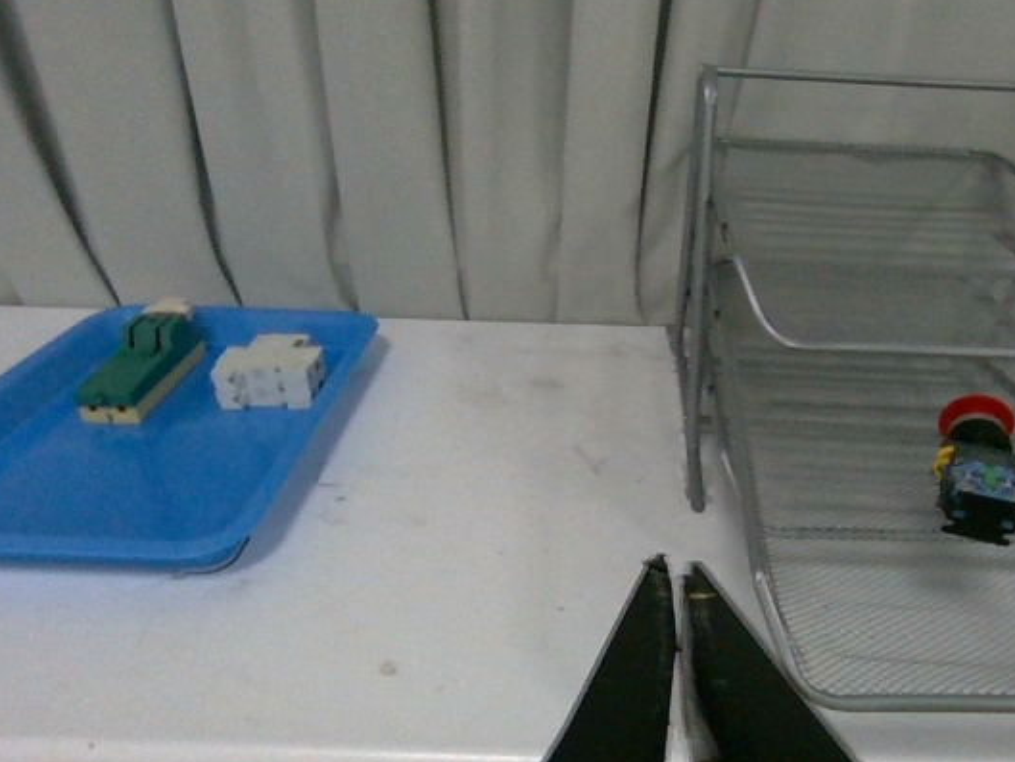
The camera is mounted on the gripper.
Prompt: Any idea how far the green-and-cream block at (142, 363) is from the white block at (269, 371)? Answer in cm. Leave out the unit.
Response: 11.6

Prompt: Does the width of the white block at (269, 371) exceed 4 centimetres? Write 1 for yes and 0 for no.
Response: 1

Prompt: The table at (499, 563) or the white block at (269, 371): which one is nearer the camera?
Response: table

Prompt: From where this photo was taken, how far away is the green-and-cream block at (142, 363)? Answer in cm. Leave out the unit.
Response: 60.8

